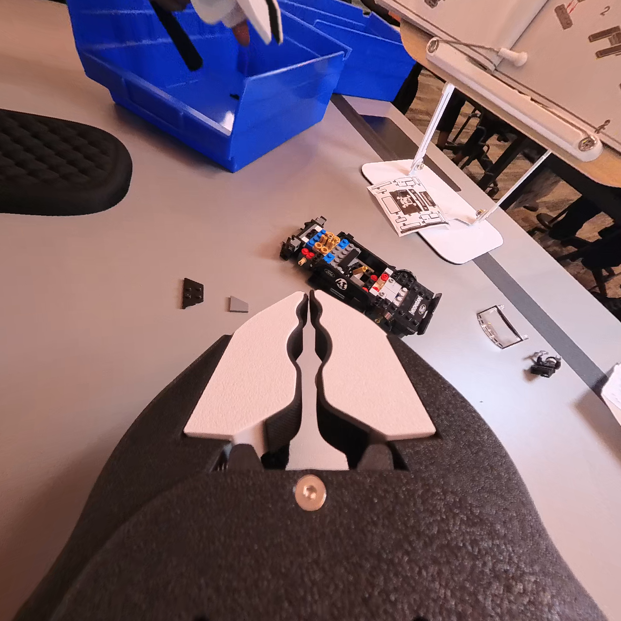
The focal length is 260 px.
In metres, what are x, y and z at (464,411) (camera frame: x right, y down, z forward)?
(0.041, 0.027, 0.069)

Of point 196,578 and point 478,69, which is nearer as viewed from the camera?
point 196,578

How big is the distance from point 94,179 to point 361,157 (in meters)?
0.379

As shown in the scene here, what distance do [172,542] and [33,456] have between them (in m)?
0.174

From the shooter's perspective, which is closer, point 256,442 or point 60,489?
point 256,442

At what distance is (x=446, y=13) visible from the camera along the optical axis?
0.895 ft

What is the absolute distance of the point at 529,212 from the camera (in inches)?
91.60

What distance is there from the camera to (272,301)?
0.245 m

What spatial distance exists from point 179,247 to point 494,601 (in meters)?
0.278

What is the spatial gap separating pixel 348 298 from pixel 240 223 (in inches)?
5.69

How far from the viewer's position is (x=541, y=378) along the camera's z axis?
0.954ft

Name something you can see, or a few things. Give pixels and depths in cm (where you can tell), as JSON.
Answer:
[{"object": "sticker sheet", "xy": [408, 205], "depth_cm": 37.9}, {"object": "half-built black lego car", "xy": [359, 278]}, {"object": "grey slope tile", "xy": [239, 305], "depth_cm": 23.1}, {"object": "grey tabletop", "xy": [101, 262], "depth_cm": 21.9}, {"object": "black wedge plate", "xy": [192, 292], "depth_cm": 22.5}]

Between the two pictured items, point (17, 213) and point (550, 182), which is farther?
point (550, 182)

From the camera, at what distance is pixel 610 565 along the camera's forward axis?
205 mm

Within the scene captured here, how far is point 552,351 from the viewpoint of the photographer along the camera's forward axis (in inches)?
12.66

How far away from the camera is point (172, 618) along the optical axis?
0.120 feet

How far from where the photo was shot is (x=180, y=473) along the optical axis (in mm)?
56

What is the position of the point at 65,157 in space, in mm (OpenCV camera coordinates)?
(-228, -143, 243)
